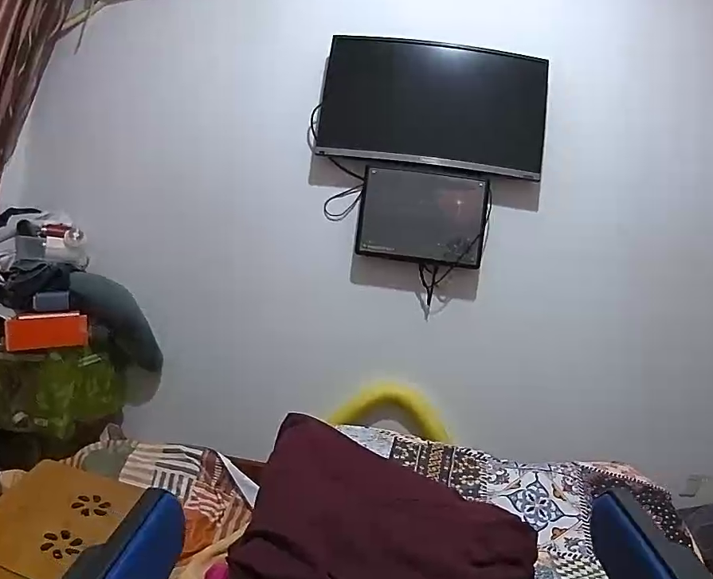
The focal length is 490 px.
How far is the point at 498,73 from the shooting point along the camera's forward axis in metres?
1.49

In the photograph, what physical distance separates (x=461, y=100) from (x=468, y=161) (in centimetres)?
21.2

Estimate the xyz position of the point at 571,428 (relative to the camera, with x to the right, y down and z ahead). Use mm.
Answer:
(772, 487, 1586)

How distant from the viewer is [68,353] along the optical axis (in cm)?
137.2

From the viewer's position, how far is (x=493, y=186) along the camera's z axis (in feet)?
5.16

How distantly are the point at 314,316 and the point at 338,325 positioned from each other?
8.7 cm

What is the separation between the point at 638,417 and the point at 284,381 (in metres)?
1.31

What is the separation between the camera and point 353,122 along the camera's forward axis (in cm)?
155.3

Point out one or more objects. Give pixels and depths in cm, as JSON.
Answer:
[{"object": "cluttered stand", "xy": [45, 351], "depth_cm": 129.1}, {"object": "wooden lap desk", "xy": [21, 542], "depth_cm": 58.0}, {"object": "folded maroon garment", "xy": [379, 526], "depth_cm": 40.4}, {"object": "TV", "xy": [431, 104], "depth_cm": 152.2}]

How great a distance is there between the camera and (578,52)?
1.51m

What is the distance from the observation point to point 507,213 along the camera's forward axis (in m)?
1.57

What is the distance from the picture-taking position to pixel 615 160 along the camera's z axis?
4.965 ft

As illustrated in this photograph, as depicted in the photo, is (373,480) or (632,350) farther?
(632,350)

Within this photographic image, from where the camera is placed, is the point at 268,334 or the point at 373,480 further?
the point at 268,334

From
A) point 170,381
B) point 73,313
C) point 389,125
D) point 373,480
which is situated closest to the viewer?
point 373,480

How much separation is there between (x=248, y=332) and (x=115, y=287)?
0.50 metres

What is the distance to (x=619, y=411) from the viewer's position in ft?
5.12

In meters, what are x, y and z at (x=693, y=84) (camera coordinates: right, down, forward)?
(1.269, -0.851, 1.452)
